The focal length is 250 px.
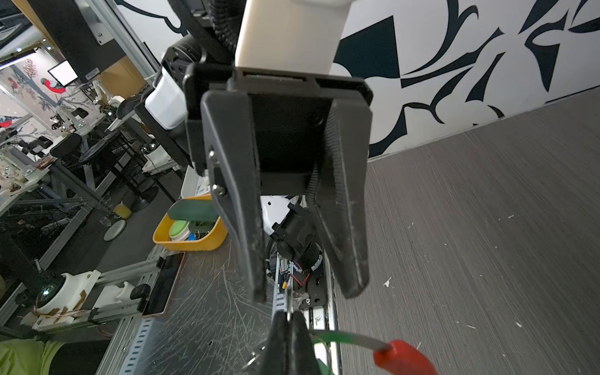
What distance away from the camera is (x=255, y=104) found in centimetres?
11.6

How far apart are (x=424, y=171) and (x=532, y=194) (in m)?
0.19

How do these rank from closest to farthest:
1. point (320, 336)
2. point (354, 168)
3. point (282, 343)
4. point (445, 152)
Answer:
1. point (282, 343)
2. point (354, 168)
3. point (320, 336)
4. point (445, 152)

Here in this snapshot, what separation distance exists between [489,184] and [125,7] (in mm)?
831

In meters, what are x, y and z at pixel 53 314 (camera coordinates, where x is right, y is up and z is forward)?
(-0.714, -0.343, 0.693)

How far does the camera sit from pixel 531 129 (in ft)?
1.87

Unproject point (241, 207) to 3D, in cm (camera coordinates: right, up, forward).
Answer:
(-2.2, -0.7, 9.2)

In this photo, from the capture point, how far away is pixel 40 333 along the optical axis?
0.71m

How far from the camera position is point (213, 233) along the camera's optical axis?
65.1cm

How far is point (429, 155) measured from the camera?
627mm

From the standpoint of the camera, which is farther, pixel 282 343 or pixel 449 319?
pixel 449 319

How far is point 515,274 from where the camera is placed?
41.0 cm

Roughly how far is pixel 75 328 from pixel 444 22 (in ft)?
3.91

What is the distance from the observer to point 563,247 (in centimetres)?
41.1

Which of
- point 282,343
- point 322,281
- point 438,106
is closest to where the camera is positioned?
point 282,343

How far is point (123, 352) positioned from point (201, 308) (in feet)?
0.71

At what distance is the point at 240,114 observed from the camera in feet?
0.34

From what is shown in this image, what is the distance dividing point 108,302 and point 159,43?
2.269 feet

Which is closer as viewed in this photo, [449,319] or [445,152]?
[449,319]

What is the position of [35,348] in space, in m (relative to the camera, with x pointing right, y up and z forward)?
(-0.760, -0.431, 0.686)

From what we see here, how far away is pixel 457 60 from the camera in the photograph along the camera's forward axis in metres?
0.59

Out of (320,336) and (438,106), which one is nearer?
(320,336)

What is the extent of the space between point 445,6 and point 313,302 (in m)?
0.62
